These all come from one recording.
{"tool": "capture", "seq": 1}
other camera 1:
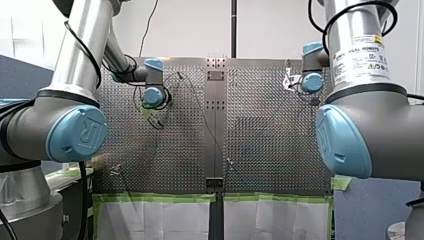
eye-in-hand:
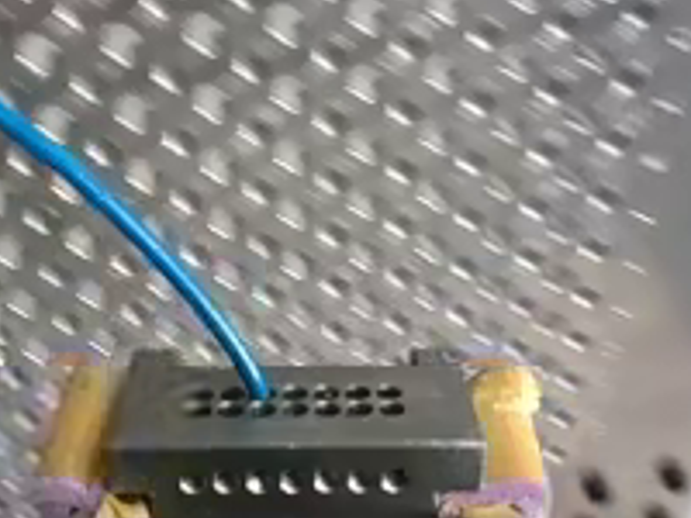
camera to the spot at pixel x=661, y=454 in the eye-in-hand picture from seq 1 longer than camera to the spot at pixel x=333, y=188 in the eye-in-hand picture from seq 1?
yes
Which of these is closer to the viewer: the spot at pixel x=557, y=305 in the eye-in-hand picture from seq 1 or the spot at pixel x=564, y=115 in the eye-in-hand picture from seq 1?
the spot at pixel x=564, y=115 in the eye-in-hand picture from seq 1
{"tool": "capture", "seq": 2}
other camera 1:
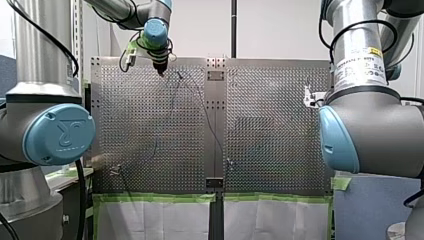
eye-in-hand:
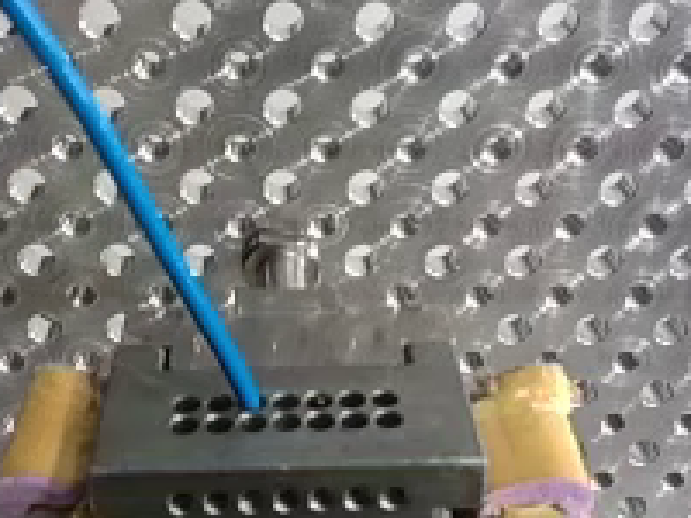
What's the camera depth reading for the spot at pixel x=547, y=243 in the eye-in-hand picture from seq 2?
25.7 centimeters
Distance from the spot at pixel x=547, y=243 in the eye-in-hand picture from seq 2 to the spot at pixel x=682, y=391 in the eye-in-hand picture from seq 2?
6.1 centimeters
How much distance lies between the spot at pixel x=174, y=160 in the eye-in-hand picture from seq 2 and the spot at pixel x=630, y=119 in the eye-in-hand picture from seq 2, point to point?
10.5 centimeters
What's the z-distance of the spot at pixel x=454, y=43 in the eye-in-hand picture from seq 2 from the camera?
23.1 centimeters
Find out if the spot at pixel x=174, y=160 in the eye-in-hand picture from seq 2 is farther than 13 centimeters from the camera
yes
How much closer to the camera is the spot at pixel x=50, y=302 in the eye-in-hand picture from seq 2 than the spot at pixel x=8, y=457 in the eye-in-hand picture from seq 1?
7.8 centimeters
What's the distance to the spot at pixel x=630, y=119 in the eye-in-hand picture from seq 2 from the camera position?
24.3 centimeters
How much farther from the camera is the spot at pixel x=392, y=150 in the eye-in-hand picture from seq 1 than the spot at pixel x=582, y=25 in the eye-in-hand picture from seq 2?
5.3 centimeters
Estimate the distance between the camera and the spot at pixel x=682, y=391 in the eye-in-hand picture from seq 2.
28.2 centimeters
